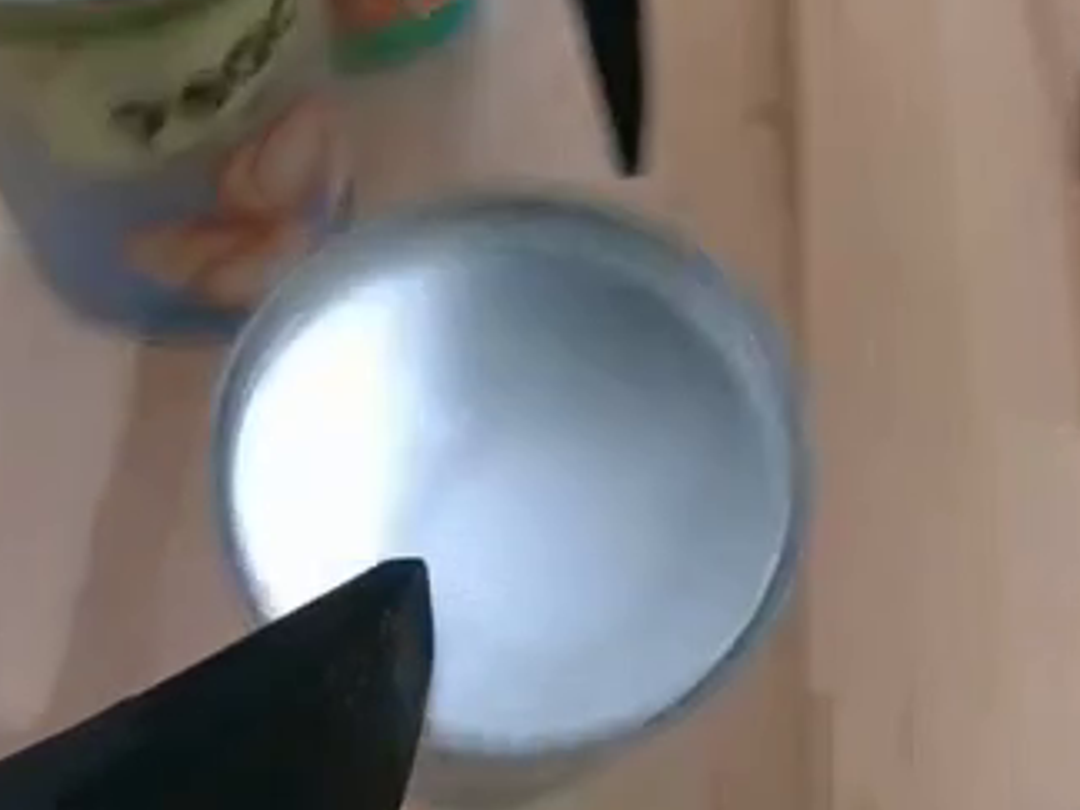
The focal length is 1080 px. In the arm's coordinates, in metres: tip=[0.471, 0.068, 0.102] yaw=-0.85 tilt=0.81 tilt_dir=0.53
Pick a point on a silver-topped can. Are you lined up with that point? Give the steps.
Silver-topped can: at (505, 488)
Where the gripper would land if it went straight down: (752, 636)
Offset right in the picture: about -0.029 m
Offset up in the picture: about 0.016 m
Picture right, in the arm's axes = (cos(yaw), sin(yaw)) = (cos(-0.85), sin(-0.85)) = (0.660, -0.751)
Picture up, in the arm's axes = (-sin(yaw), cos(yaw)) = (0.751, 0.660)
Move = offset right * picture right + offset up * picture up = -0.029 * (0.660, -0.751) + 0.016 * (0.751, 0.660) = (-0.007, 0.032) m
New position = tip + move = (0.471, 0.068) + (-0.007, 0.032) = (0.464, 0.100) m
Length of the move = sqrt((-0.007)^2 + 0.032^2) = 0.033 m
Lined up (within 0.02 m)? 0.033 >= 0.02, so no
